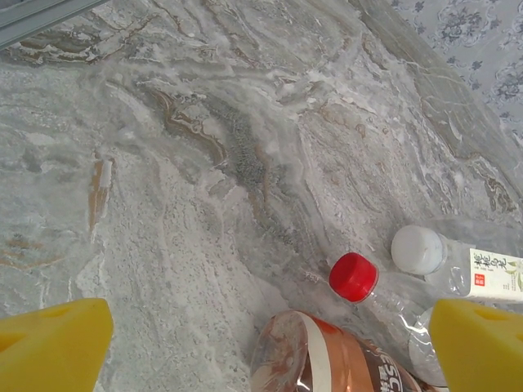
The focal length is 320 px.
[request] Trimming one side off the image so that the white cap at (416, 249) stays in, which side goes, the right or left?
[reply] left
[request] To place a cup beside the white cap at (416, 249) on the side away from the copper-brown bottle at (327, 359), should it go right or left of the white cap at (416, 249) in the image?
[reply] right
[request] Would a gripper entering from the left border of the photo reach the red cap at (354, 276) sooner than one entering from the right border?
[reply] no
